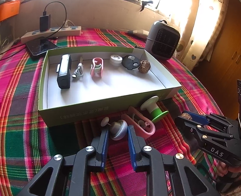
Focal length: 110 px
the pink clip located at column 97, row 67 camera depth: 0.190 m
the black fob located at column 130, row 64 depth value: 0.226 m
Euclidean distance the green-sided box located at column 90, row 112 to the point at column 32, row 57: 0.228 m
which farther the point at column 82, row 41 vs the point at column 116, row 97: The point at column 82, row 41
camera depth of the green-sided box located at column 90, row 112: 0.120 m
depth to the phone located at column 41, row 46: 0.207 m
